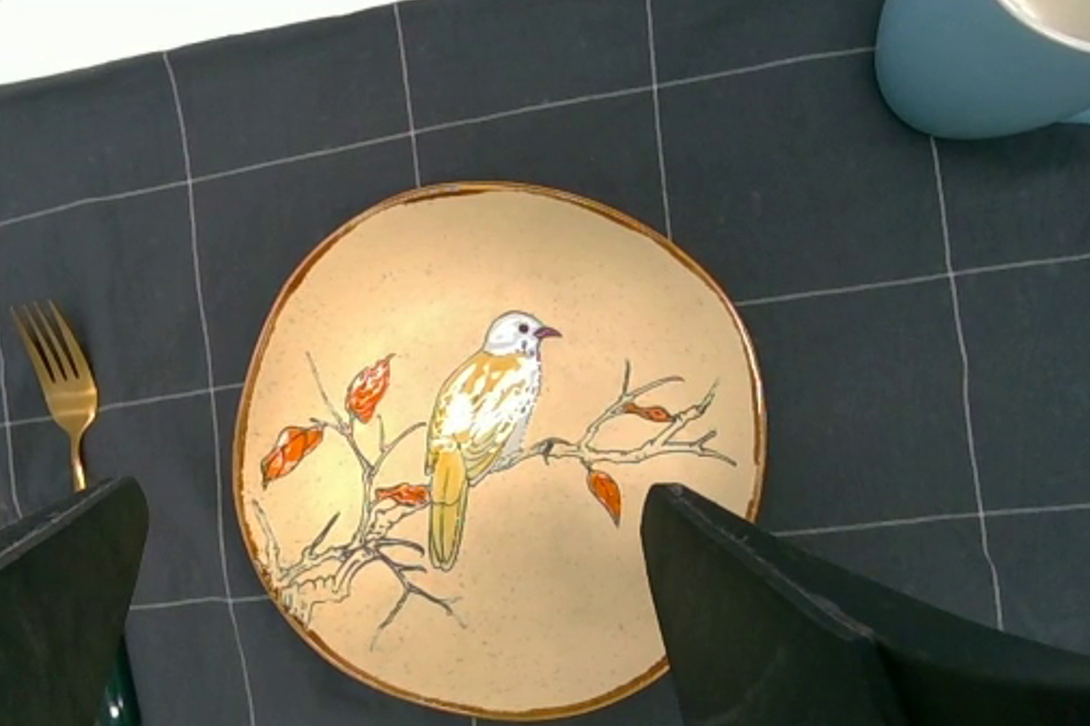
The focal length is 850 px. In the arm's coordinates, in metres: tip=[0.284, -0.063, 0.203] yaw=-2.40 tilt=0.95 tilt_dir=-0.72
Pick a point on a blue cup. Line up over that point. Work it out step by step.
Blue cup: at (1000, 31)
Where the gripper would land: (483, 472)
Gap right in the picture: about 0.145 m
Gap up in the picture: about 0.120 m
Picture right, in the arm's axes = (cos(yaw), sin(yaw)) = (cos(-2.40), sin(-2.40)) = (-0.737, -0.675)
Picture up, in the arm's axes = (-sin(yaw), cos(yaw)) = (0.675, -0.737)
Move = gap right * picture right + gap up * picture up = 0.145 * (-0.737, -0.675) + 0.120 * (0.675, -0.737) = (-0.026, -0.186) m
Goal = tip + move = (0.284, -0.063) + (-0.026, -0.186) = (0.258, -0.249) m
Length of the move = sqrt((-0.026)^2 + (-0.186)^2) = 0.188 m
Lined up already (within 0.02 m)? 0.188 >= 0.02, so no
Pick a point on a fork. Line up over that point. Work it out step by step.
Fork: at (52, 345)
Where the gripper would land: (483, 472)
Gap right in the picture: about -0.187 m
Gap up in the picture: about 0.053 m
Picture right, in the arm's axes = (cos(yaw), sin(yaw)) = (cos(-2.40), sin(-2.40)) = (-0.737, -0.675)
Picture up, in the arm's axes = (-sin(yaw), cos(yaw)) = (0.675, -0.737)
Move = gap right * picture right + gap up * picture up = -0.187 * (-0.737, -0.675) + 0.053 * (0.675, -0.737) = (0.174, 0.087) m
Goal = tip + move = (0.284, -0.063) + (0.174, 0.087) = (0.458, 0.024) m
Length of the move = sqrt(0.174^2 + 0.087^2) = 0.195 m
Lined up already (within 0.02 m)? 0.195 >= 0.02, so no
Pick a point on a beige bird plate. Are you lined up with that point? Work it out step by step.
Beige bird plate: at (492, 360)
Where the gripper would land: (483, 472)
Gap right in the picture: about 0.003 m
Gap up in the picture: about 0.043 m
Picture right, in the arm's axes = (cos(yaw), sin(yaw)) = (cos(-2.40), sin(-2.40)) = (-0.737, -0.675)
Picture up, in the arm's axes = (-sin(yaw), cos(yaw)) = (0.675, -0.737)
Move = gap right * picture right + gap up * picture up = 0.003 * (-0.737, -0.675) + 0.043 * (0.675, -0.737) = (0.027, -0.034) m
Goal = tip + move = (0.284, -0.063) + (0.027, -0.034) = (0.311, -0.097) m
Length of the move = sqrt(0.027^2 + (-0.034)^2) = 0.043 m
Lined up (within 0.02 m)? 0.043 >= 0.02, so no
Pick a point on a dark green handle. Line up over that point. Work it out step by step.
Dark green handle: at (119, 716)
Where the gripper would land: (483, 472)
Gap right in the picture: about -0.155 m
Gap up in the picture: about -0.104 m
Picture right, in the arm's axes = (cos(yaw), sin(yaw)) = (cos(-2.40), sin(-2.40)) = (-0.737, -0.675)
Picture up, in the arm's axes = (-sin(yaw), cos(yaw)) = (0.675, -0.737)
Move = gap right * picture right + gap up * picture up = -0.155 * (-0.737, -0.675) + (-0.104) * (0.675, -0.737) = (0.044, 0.181) m
Goal = tip + move = (0.284, -0.063) + (0.044, 0.181) = (0.328, 0.118) m
Length of the move = sqrt(0.044^2 + 0.181^2) = 0.186 m
Lined up already (within 0.02 m)? 0.186 >= 0.02, so no
